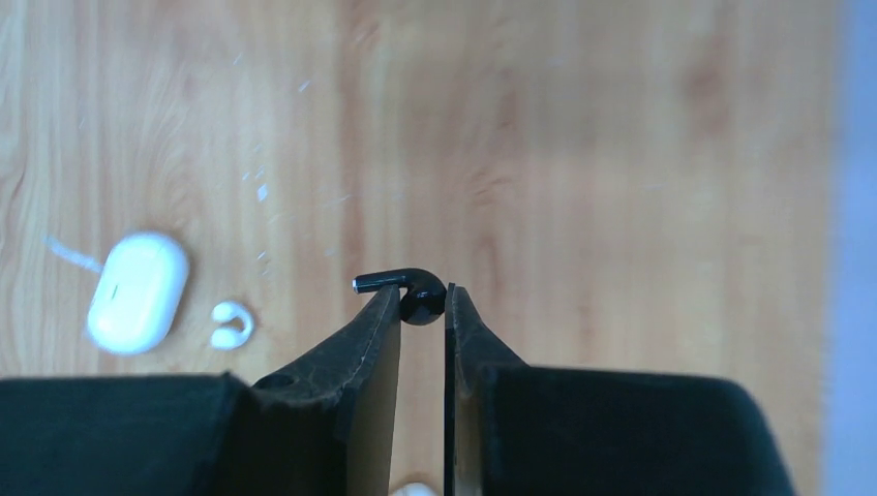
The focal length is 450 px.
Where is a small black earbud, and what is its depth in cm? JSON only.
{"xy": [421, 305], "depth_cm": 13.6}
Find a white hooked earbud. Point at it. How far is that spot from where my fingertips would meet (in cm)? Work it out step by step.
Where the fingertips would meet: at (416, 299), depth ≈ 14.9 cm
White hooked earbud: at (227, 338), depth ≈ 25.8 cm
Forward = object depth − fingertip depth = 25.8 − 14.9 = 10.9 cm
Right of the fingertips ≈ -11.5 cm
Down from the fingertips ≈ 3.6 cm
Distance = √(forward² + right² + down²) = √(10.9² + (-11.5)² + 3.6²) = 16.2 cm
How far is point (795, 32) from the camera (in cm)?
38.4
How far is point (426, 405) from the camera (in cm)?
30.7
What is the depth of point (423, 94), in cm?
29.6
